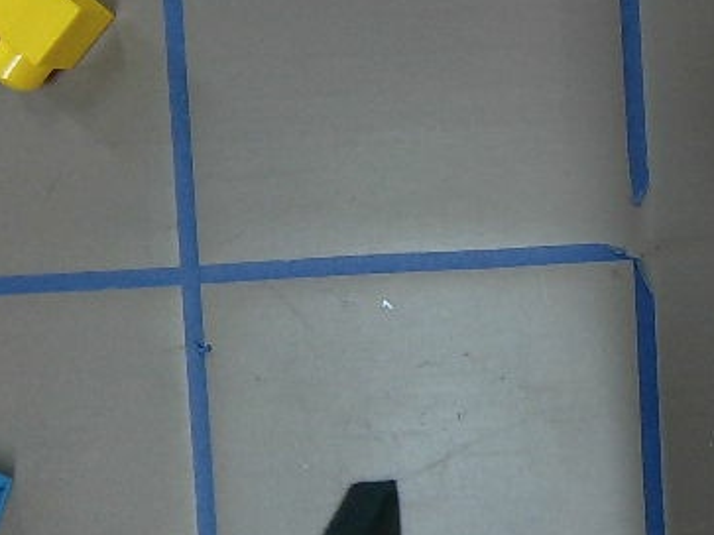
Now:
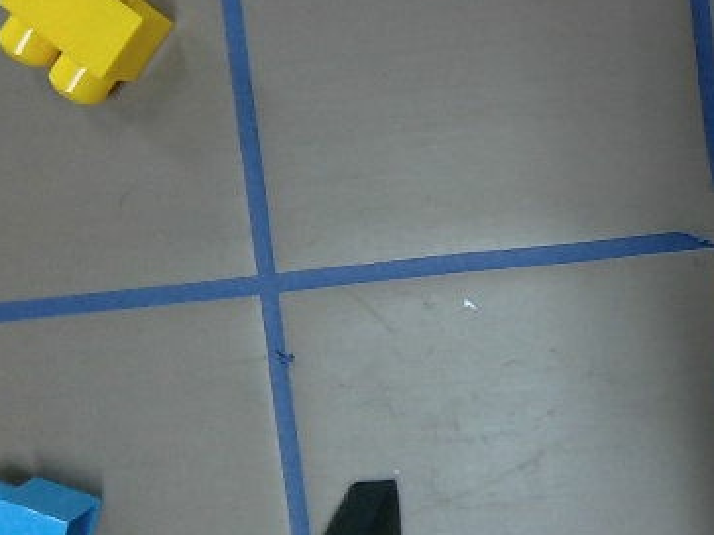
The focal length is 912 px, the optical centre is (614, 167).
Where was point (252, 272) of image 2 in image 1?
[176, 263]
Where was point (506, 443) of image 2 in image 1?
[417, 443]
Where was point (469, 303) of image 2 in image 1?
[387, 304]
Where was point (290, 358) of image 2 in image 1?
[207, 350]
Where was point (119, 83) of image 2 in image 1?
[55, 71]
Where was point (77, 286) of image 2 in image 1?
[3, 266]
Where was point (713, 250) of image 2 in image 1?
[629, 263]
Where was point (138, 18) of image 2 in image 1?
[77, 9]
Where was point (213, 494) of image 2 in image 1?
[124, 480]
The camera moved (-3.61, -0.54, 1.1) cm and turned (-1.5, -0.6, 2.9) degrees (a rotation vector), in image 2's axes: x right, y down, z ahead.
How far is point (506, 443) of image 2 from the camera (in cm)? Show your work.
Same point in image 1: (417, 443)
Lens distortion: small
Without the rotation = (417, 443) rotated by (1.5, 0.6, -2.9) degrees = (442, 426)
Shift in x = 442 - 506 = -64 px
Pixels from centre = 442 - 614 = -172 px
Depth = (focal length × move right - pixels from centre × move ahead) / shift = (912 × (-3.61) - (-172) × 1.1) / (-64) = (-3292.32 - (-189.2)) / (-64) = -3103.12 / (-64) = 48.5 cm
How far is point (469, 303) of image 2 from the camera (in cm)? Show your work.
Same point in image 1: (387, 304)
Lens distortion: small
Without the rotation = (387, 304) rotated by (1.5, 0.6, -2.9) degrees = (405, 290)
Shift in x = 405 - 469 = -64 px
Pixels from centre = 405 - 614 = -209 px
Depth = (focal length × move right - pixels from centre × move ahead) / shift = (912 × (-3.61) - (-209) × 1.1) / (-64) = (-3292.32 - (-229.9)) / (-64) = -3062.42 / (-64) = 47.9 cm
